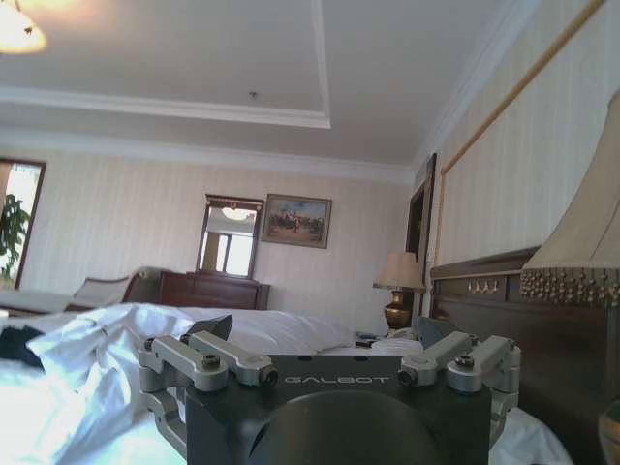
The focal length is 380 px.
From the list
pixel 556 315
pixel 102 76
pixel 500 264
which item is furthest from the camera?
pixel 102 76

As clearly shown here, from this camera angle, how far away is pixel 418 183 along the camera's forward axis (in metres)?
4.098

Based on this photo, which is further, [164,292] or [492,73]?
[164,292]

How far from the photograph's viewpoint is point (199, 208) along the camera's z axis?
458.4cm

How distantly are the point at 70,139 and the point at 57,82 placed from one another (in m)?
1.412

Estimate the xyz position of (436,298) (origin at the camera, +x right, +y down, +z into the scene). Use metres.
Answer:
(0.863, 0.423, 2.515)

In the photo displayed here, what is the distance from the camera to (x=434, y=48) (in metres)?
2.303

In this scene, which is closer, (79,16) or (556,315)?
(556,315)

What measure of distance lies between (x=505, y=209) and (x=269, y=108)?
2.534 meters

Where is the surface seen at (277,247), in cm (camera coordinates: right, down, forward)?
(-33.4, 14.4, 444.7)

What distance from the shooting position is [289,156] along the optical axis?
14.936ft

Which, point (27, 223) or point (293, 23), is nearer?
point (293, 23)

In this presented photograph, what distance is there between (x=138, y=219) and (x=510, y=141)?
4.181 meters

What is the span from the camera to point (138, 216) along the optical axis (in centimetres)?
463.3

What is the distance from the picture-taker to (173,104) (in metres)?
3.721

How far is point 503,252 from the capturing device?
1.606 metres

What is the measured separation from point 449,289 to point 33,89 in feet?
14.205

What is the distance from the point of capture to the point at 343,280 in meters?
4.330

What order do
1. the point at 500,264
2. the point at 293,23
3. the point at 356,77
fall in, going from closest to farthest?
the point at 500,264 → the point at 293,23 → the point at 356,77

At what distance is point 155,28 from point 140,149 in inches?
95.25

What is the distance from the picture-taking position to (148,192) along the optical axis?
4.663 m

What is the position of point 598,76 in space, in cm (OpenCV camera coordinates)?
(85.1, -46.5, 110.0)

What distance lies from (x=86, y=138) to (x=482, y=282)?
4.920 metres
